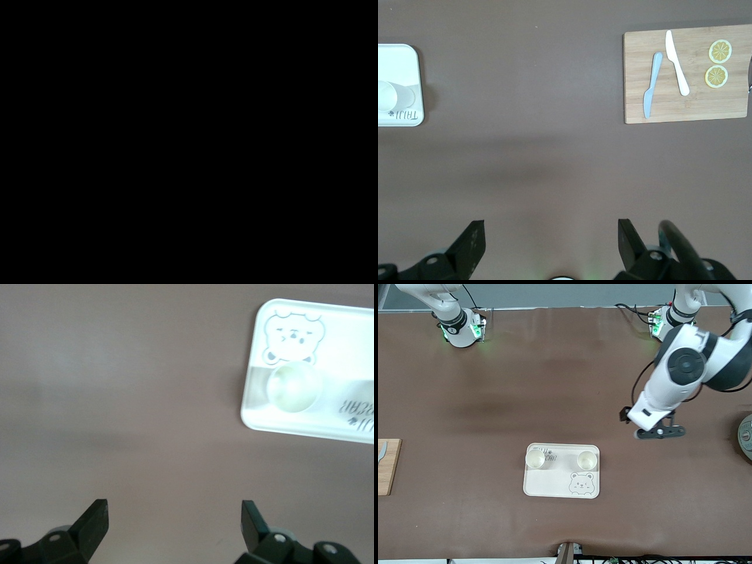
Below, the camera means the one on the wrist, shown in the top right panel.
the cup at (x=390, y=95)–the spot at pixel (x=595, y=67) distance - 56.5 centimetres
the cup at (x=390, y=95) vs the spot at pixel (x=714, y=271) farther - The cup at (x=390, y=95)
the spot at pixel (x=645, y=242) depth estimate - 69.1 centimetres
farther from lens, the spot at pixel (x=595, y=67) or the spot at pixel (x=540, y=260) - The spot at pixel (x=540, y=260)
the spot at pixel (x=657, y=188) z distance from camera - 66.2 centimetres
the spot at pixel (x=661, y=116) depth estimate - 61.9 centimetres
range the spot at pixel (x=714, y=271) to the spot at pixel (x=661, y=116) - 57.8 centimetres
